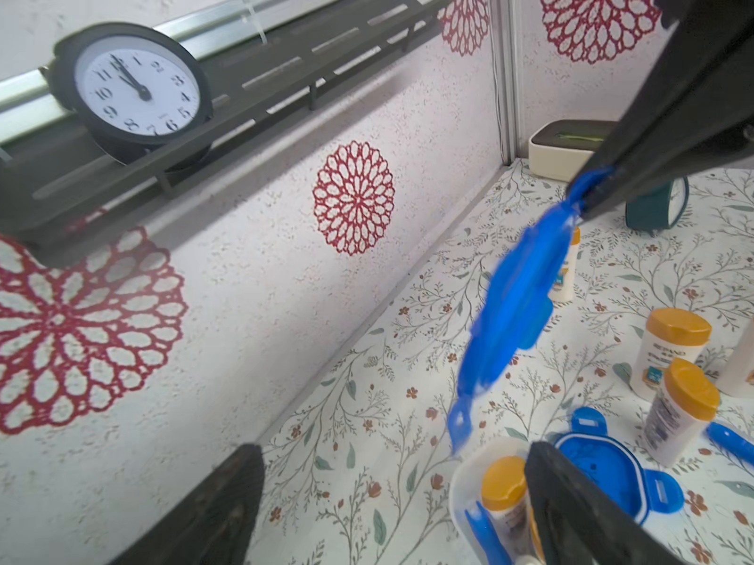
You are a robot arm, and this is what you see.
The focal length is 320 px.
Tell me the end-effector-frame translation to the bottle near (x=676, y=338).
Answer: Right: 9.6 in, down: 3.3 in, forward: 6.6 in.
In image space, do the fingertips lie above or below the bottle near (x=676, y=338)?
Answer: Below.
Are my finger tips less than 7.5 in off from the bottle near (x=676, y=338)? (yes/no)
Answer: No.
